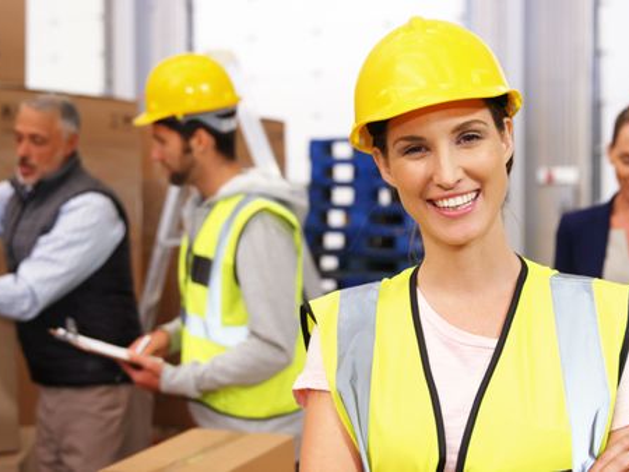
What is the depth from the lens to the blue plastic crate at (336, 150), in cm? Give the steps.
Opposite edges: (309, 156), (370, 156)
Physical span across the line of sight ≈ 35.8 cm
Span in pixels = 370 − 309 = 61 px
Focal length ≈ 990 px
Distance from the camera = focal length × physical span / span in pixels = 990 × 35.8 / 61 = 581.0 cm
